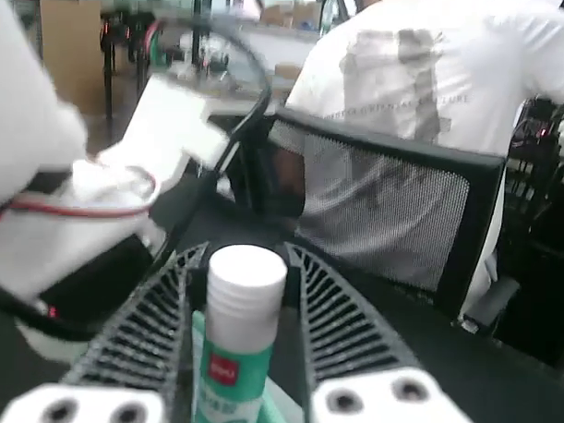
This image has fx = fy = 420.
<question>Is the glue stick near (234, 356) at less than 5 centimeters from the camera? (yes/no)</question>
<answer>no</answer>
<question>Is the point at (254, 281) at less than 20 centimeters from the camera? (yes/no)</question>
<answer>yes</answer>
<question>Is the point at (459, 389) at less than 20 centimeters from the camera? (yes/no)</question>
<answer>no</answer>
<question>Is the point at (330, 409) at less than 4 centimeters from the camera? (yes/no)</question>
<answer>no</answer>
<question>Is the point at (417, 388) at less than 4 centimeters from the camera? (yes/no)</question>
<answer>no</answer>
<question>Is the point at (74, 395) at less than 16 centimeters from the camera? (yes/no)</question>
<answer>yes</answer>
